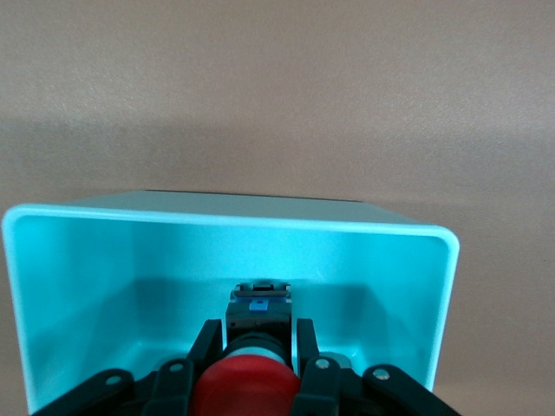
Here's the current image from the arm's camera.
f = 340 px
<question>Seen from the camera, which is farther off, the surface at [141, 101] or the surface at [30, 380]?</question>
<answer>The surface at [141, 101]</answer>
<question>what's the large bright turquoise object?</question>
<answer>a bin or box</answer>
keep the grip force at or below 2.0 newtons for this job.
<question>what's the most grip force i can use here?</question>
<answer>you can use up to 2.0 newtons.</answer>
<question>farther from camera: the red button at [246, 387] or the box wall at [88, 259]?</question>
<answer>The box wall</answer>
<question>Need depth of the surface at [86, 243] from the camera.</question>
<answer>~5.5 inches</answer>
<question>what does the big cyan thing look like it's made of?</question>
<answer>smooth plastic</answer>
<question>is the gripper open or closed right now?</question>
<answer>it looks open, with its black fingers apart.</answer>
